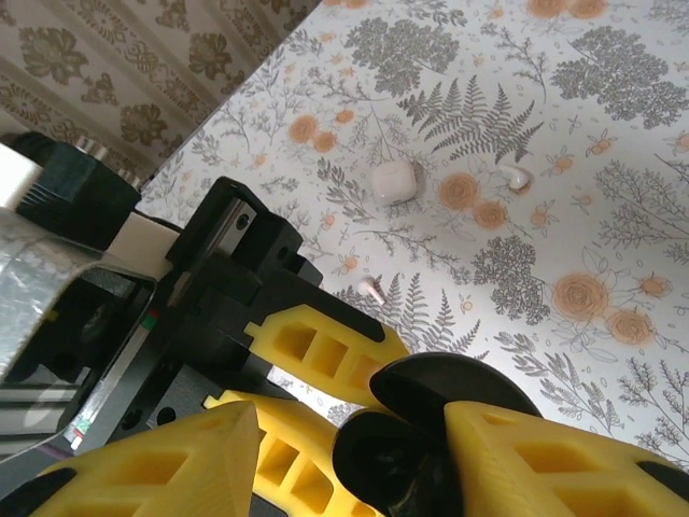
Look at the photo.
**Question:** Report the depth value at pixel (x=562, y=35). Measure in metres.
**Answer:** roughly 0.435 metres

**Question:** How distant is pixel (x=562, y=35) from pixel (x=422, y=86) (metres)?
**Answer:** roughly 0.151 metres

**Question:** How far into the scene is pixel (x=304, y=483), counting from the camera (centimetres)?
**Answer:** roughly 11.5 centimetres

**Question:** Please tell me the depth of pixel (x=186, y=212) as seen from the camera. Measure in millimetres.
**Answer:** roughly 551 millimetres

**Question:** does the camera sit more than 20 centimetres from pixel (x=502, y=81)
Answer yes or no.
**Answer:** yes

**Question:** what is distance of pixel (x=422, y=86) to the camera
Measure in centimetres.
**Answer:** roughly 47.8 centimetres

